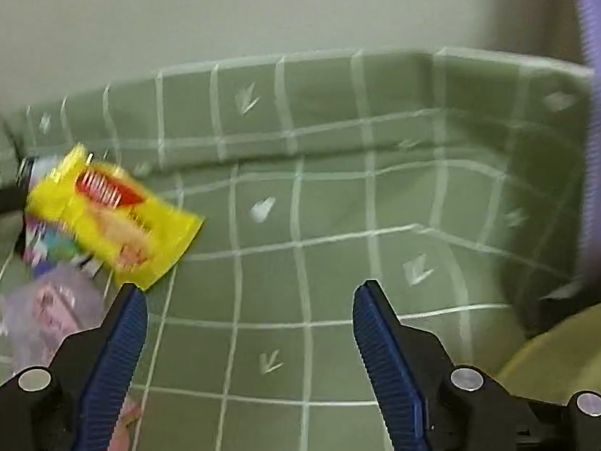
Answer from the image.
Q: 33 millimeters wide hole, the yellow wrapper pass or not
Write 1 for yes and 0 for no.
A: 0
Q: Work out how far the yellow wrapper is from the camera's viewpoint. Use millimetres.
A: approximately 307 millimeters
